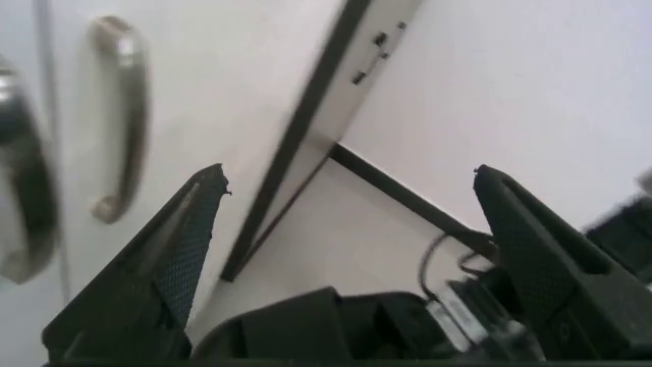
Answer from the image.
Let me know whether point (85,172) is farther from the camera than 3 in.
yep
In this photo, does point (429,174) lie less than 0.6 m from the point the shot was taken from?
nope
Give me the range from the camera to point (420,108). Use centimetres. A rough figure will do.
106
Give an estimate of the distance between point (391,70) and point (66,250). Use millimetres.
935
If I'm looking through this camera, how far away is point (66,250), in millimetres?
199
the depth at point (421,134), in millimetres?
1093
